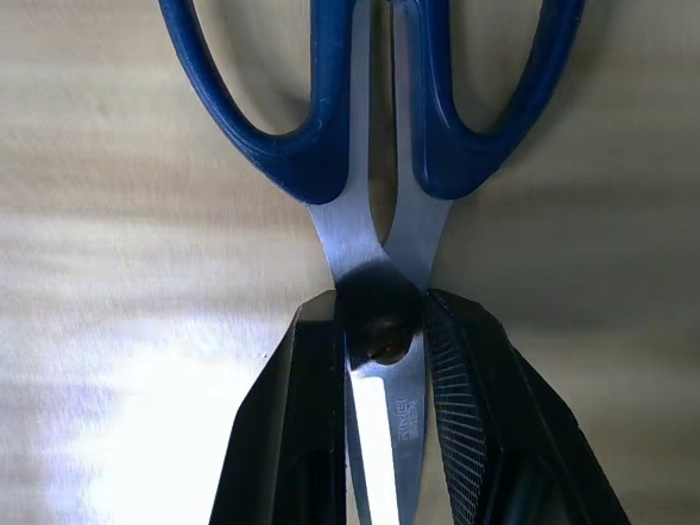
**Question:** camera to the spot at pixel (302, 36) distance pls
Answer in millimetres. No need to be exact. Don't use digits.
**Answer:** ninety-six millimetres

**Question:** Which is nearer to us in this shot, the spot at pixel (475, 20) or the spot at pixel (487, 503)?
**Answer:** the spot at pixel (487, 503)

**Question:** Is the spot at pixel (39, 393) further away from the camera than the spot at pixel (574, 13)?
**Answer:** yes

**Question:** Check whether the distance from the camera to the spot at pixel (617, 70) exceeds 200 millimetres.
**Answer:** no

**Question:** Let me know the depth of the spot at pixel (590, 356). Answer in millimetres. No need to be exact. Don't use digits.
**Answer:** one hundred nine millimetres

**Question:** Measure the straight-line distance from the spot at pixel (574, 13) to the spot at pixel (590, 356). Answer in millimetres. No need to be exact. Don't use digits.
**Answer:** seventy-four millimetres

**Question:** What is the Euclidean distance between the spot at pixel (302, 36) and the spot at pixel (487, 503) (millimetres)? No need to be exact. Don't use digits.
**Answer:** ninety millimetres

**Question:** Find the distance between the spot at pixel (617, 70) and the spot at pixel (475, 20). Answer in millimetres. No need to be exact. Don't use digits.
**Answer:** thirty-two millimetres

